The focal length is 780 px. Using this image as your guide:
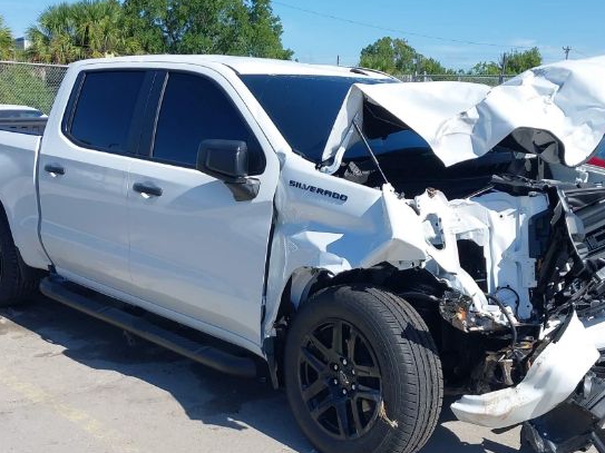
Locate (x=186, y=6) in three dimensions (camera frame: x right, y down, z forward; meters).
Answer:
(-5.44, -10.34, 37.14)

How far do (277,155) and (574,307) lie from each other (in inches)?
65.0

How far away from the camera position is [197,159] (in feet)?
13.6

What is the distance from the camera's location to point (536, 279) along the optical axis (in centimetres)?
374

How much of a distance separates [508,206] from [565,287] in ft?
1.52

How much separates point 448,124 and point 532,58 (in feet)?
110

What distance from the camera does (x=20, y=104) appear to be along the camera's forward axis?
63.8ft

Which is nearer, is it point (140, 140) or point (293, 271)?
point (293, 271)

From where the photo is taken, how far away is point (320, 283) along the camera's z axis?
13.4 feet

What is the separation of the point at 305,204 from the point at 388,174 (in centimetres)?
61

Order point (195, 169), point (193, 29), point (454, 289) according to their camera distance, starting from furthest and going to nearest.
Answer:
point (193, 29) > point (195, 169) > point (454, 289)

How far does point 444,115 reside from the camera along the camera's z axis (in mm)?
3933

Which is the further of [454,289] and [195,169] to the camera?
[195,169]

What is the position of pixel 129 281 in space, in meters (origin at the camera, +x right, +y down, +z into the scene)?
(-1.10, 0.35, 4.99)

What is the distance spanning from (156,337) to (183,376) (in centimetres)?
45

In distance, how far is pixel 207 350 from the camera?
4.59 metres

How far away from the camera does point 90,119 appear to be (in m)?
5.39

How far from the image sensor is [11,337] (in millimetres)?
5884

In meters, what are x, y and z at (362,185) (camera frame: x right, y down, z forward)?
(0.29, -0.20, 3.84)

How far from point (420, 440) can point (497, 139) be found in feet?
4.75

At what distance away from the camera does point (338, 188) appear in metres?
3.81

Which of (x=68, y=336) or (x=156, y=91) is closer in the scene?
(x=156, y=91)

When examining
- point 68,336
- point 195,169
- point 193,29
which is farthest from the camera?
point 193,29
